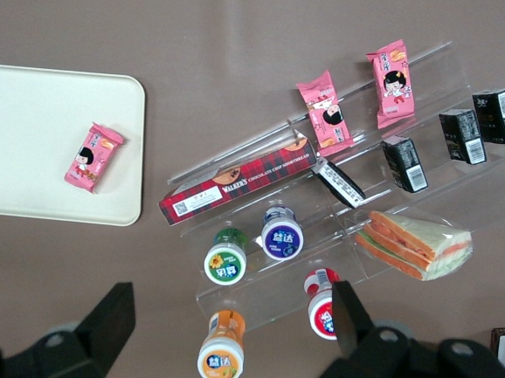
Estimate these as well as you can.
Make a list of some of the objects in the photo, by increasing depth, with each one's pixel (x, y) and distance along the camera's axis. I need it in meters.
- wrapped sandwich: [421, 250], 0.359 m
- orange capped bottle: [221, 354], 0.398 m
- small black box: [461, 132], 0.439 m
- small black box: [400, 153], 0.444 m
- red plaid cookie box: [197, 196], 0.494 m
- pink snack packet: [390, 68], 0.501 m
- pink snack packet: [320, 97], 0.510 m
- pink snack packet: [91, 161], 0.563 m

